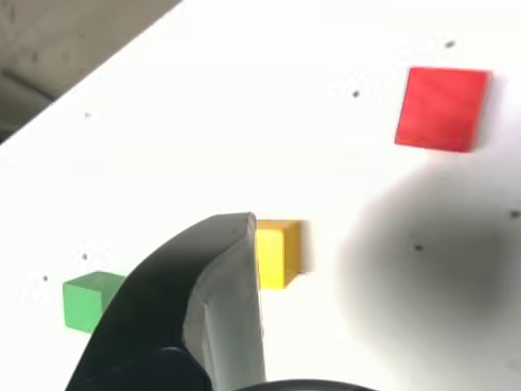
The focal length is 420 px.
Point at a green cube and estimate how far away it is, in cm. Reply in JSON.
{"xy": [88, 294], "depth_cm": 33.0}
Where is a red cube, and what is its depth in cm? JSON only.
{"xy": [441, 108], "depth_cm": 21.2}
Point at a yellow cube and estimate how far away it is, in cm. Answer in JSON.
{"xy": [279, 236], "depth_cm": 26.4}
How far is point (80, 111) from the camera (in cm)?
34.2
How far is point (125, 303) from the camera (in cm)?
8.4
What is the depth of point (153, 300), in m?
0.084
